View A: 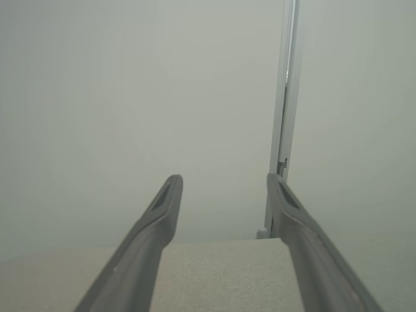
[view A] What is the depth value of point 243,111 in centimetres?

66.8

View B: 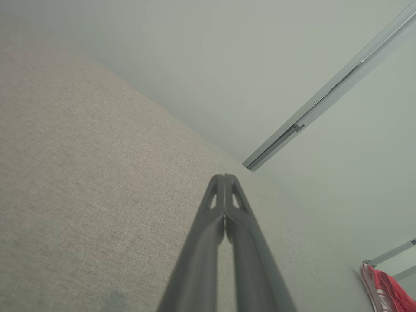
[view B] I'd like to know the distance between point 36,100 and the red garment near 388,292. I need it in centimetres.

68.3

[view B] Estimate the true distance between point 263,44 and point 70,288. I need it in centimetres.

66.1

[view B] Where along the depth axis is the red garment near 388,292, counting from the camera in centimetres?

39.1

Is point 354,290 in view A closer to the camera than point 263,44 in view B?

yes

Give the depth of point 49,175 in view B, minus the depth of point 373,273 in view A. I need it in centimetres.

-14.0

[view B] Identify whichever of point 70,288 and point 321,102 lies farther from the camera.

point 321,102

